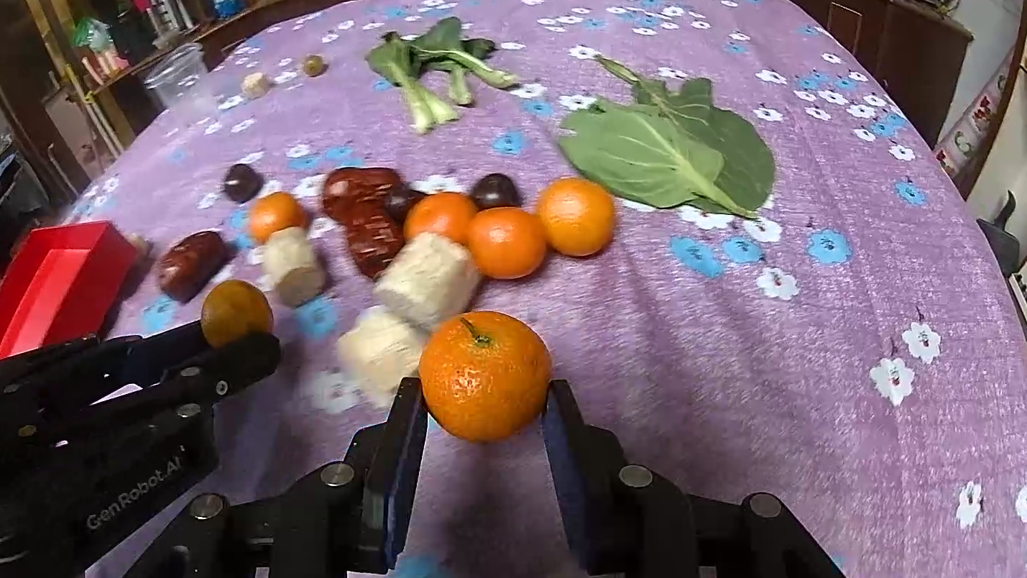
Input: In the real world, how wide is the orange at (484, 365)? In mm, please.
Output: ~34 millimetres
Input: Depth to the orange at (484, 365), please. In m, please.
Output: ~0.107 metres
